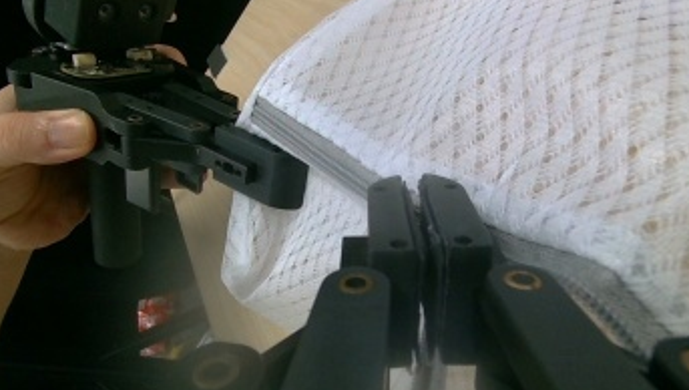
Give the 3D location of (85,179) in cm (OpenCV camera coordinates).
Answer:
(-11.4, -0.7, 20.0)

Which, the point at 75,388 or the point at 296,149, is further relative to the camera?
the point at 75,388

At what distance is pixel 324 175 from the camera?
137mm

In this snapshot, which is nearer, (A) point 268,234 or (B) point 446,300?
(B) point 446,300

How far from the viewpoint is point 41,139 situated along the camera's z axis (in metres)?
0.141

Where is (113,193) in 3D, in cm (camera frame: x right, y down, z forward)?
(-9.9, -0.1, 19.4)

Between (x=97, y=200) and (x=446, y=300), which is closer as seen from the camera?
(x=446, y=300)

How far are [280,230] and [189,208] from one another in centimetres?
22.8

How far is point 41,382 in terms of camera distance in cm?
114.2

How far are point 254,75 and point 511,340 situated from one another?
0.340 meters

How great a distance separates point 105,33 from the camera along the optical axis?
0.160 metres

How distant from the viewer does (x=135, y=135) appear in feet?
0.438

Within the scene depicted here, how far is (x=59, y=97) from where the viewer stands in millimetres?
144

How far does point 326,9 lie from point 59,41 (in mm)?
180

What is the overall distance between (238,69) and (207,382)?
382 mm

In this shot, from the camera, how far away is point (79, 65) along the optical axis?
0.509 feet

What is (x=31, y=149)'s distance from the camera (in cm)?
14.3

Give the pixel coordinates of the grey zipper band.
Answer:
[320,151]
